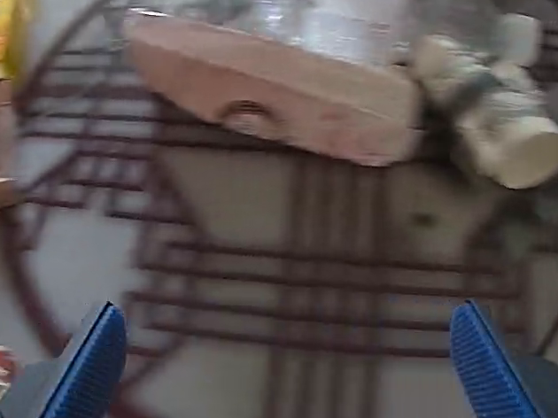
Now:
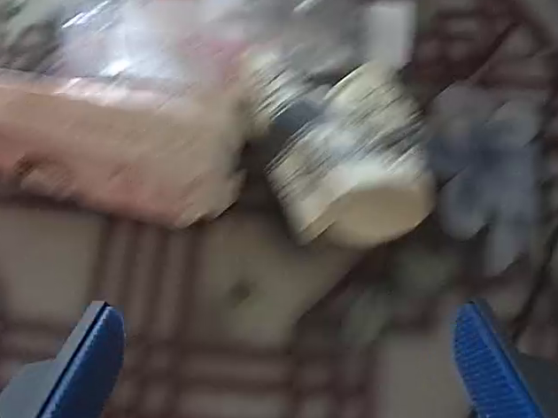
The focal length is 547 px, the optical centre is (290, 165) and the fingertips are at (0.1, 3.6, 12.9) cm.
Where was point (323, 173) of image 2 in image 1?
[504, 128]
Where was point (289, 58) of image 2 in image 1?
[461, 45]
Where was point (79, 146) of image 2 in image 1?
[302, 93]
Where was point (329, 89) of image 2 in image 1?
[496, 69]
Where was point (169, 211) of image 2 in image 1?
[367, 156]
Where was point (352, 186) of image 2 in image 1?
[527, 133]
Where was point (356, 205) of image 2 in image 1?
[526, 148]
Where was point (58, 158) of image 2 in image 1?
[278, 102]
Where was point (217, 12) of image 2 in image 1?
[397, 6]
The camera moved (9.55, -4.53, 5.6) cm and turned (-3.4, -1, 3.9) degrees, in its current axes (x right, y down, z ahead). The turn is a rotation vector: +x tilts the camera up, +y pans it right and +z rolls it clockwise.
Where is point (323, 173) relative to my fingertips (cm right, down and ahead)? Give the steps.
In image 1: (504, 128)
Lens distortion: too large to triangulate
Depth by eye ≈ 19.7 cm
Right of the camera = (x - centre x) · depth / focal length = (323 - 290) · 19.7 / 547 = 1.2 cm
Down from the camera = (y - centre y) · depth / focal length = (173 - 165) · 19.7 / 547 = 0.3 cm
Offset = (right, down, depth) - fingertips = (1.2, 0.3, 19.7) - (0.1, 3.6, 12.9) = (1.1, -3.3, 6.8) cm
If I closed now, would that point be between the fingertips? no
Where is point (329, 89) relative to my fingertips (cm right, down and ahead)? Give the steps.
In image 1: (496, 69)
Lens distortion: too large to triangulate
Depth by eye ≈ 21.4 cm
Right of the camera = (x - centre x) · depth / focal length = (329 - 290) · 21.4 / 547 = 1.5 cm
Down from the camera = (y - centre y) · depth / focal length = (89 - 165) · 21.4 / 547 = -3.0 cm
Offset = (right, down, depth) - fingertips = (1.5, -3.0, 21.4) - (0.1, 3.6, 12.9) = (1.4, -6.6, 8.5) cm
If I closed now, would that point be between the fingertips? no
